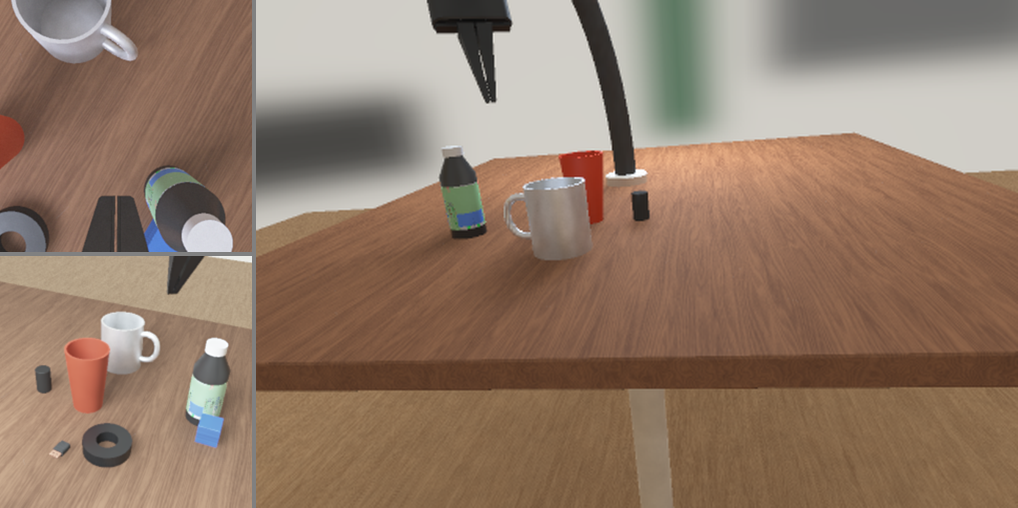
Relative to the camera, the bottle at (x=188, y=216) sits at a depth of 0.215 meters.
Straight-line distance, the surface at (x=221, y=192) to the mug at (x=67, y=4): 0.267 meters.
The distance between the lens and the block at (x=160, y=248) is 0.304 meters.
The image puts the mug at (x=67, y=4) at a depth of 0.317 meters.
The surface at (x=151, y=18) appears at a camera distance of 0.326 meters.
